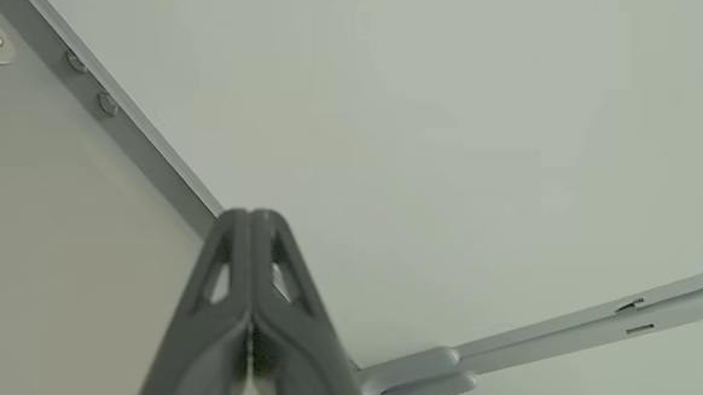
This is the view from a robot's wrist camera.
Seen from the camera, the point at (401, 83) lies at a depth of 0.687 metres.
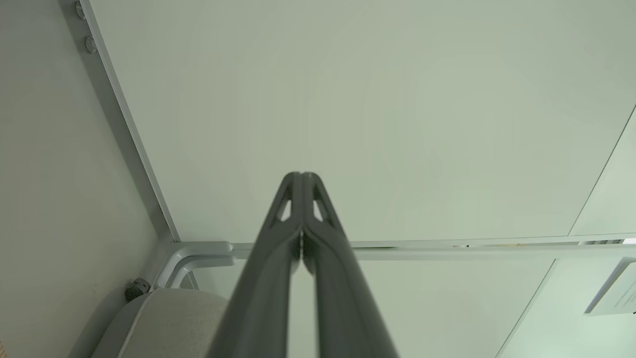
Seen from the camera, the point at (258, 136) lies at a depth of 0.706 metres.
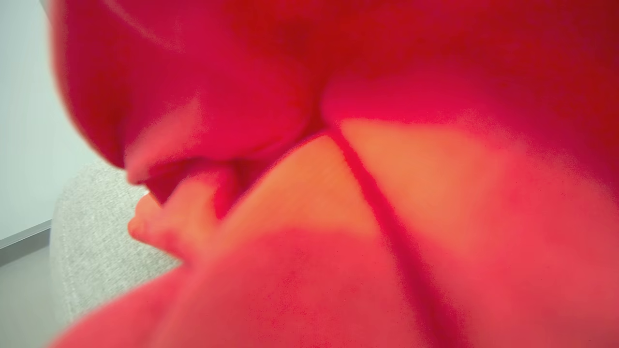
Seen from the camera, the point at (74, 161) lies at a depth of 0.442 metres.
